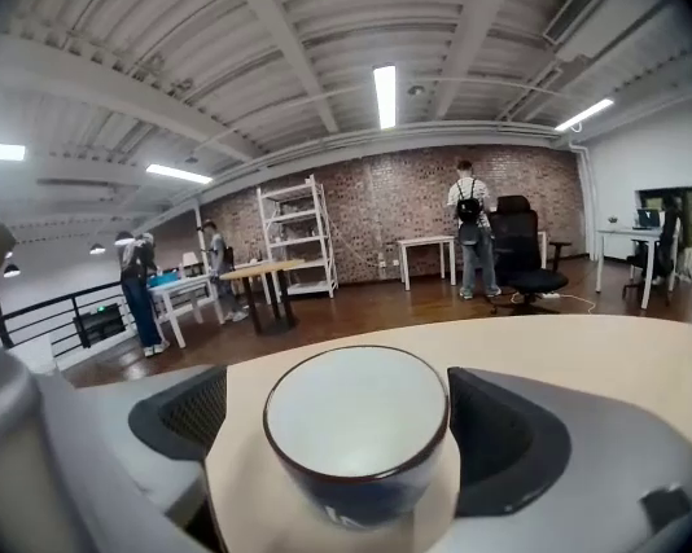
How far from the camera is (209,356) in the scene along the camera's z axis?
173.3cm

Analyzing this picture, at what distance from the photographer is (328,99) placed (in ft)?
7.13

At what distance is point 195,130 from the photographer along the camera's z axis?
5.739 feet

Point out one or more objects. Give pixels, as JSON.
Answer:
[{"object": "cup", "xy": [358, 435]}]

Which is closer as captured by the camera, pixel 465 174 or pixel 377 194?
pixel 465 174

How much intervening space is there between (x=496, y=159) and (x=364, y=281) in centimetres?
361.5

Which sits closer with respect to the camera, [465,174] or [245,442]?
[245,442]

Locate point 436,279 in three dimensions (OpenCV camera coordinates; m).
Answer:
(1.672, 0.051, 3.475)

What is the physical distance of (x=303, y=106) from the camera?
230.4 cm

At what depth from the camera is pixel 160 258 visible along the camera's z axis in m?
4.47

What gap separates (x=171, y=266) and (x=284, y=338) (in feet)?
16.58

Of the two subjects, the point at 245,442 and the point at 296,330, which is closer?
the point at 245,442

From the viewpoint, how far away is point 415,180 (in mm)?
3283

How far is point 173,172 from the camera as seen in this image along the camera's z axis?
2150 mm

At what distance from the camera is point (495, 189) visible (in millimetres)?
3088

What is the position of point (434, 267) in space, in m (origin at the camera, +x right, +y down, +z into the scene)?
(1.700, -0.170, 3.585)

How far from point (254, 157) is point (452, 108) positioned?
365.7cm

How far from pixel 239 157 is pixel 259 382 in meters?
3.87
